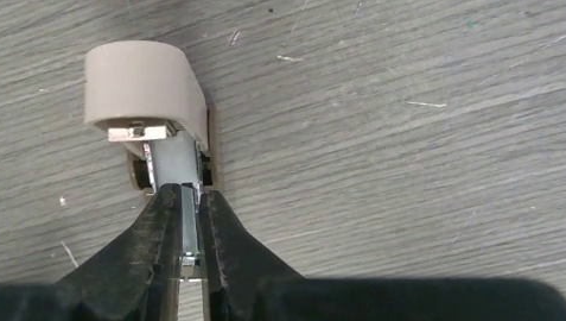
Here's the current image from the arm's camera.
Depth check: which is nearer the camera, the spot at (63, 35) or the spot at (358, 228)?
The spot at (63, 35).
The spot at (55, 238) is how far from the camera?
Approximately 0.184 m.
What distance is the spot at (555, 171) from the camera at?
Approximately 0.189 m.
